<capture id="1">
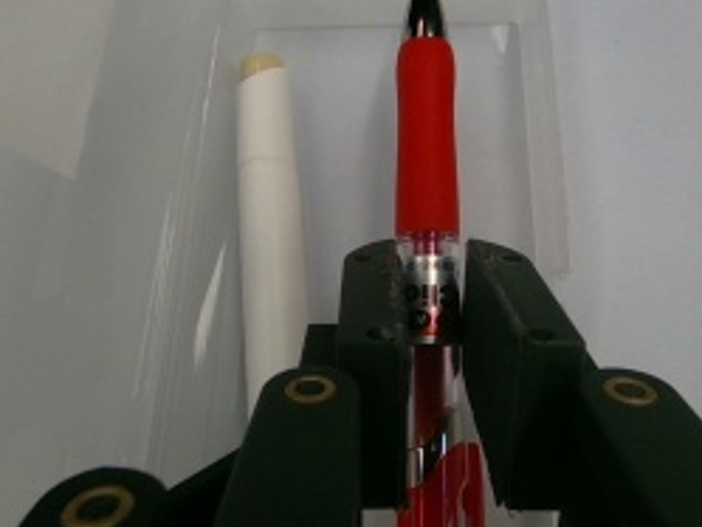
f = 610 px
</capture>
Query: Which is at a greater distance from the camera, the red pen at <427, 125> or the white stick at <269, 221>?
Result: The white stick.
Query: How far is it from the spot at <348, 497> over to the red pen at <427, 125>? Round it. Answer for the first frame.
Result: 6 cm.
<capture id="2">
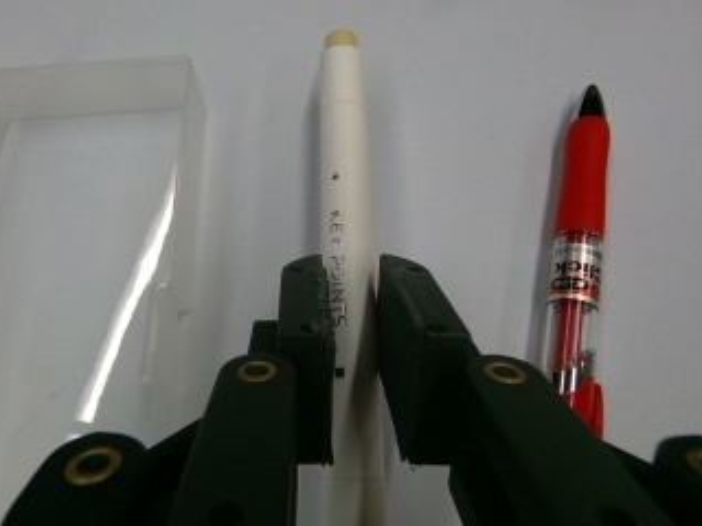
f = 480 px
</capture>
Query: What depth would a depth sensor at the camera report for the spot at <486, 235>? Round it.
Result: 14 cm.
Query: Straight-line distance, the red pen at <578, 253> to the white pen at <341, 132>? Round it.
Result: 7 cm.
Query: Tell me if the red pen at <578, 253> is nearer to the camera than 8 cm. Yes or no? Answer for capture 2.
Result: No.
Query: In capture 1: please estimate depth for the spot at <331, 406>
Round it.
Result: 7 cm.
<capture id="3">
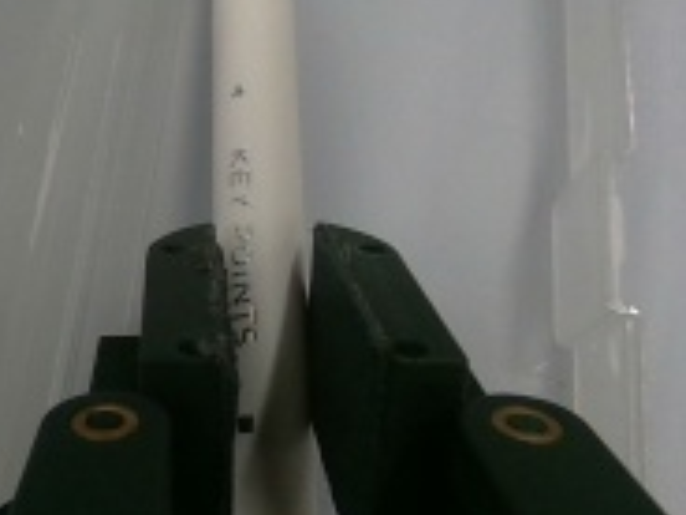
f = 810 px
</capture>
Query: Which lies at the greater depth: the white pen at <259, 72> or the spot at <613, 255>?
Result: The spot at <613, 255>.
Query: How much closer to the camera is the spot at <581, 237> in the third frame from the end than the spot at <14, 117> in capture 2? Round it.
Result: 2 cm.
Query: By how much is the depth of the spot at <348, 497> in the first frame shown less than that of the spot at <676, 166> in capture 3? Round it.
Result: 9 cm.
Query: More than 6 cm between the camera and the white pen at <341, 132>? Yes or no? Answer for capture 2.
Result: Yes.
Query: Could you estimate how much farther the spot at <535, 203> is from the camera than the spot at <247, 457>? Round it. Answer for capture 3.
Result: 5 cm.
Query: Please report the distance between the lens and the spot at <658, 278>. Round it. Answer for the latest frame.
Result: 13 cm.
